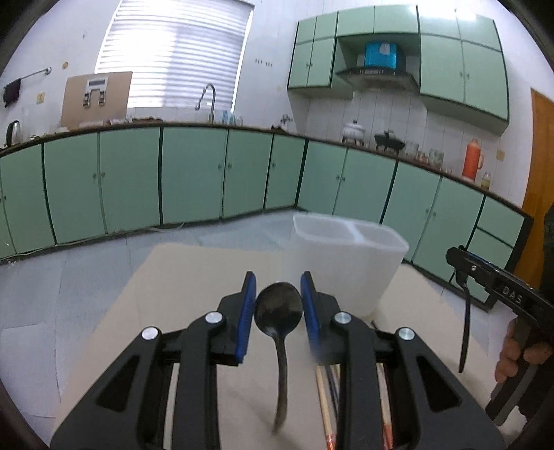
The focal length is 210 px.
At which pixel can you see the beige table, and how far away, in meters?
[180, 277], 0.296 meters

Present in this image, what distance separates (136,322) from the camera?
0.20 metres

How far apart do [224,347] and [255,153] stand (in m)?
1.71

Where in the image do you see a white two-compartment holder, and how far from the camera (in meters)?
(350, 263), 0.233 meters

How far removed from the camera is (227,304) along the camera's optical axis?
0.09 meters

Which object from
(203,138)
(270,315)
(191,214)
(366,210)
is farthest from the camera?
(366,210)

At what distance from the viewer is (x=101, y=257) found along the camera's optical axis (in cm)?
96.3

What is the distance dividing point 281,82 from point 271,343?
8.560 ft

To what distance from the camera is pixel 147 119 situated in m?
1.11

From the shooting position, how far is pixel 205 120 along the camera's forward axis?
175.7 centimetres

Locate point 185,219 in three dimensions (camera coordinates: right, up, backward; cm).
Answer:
(-68.9, 6.0, -147.3)

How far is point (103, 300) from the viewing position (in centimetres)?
69.9

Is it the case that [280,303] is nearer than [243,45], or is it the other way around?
[280,303]

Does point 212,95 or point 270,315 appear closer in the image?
point 270,315

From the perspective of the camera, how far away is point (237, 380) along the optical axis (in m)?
0.17

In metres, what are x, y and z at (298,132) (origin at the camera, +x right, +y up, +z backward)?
(0.259, 1.229, -2.552)

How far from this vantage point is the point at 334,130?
2306mm

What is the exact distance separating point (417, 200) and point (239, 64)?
2.07m

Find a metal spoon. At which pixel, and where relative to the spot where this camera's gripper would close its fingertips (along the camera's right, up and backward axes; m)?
(278, 308), offset (0.000, -0.009, 0.021)

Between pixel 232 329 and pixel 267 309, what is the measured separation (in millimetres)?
36
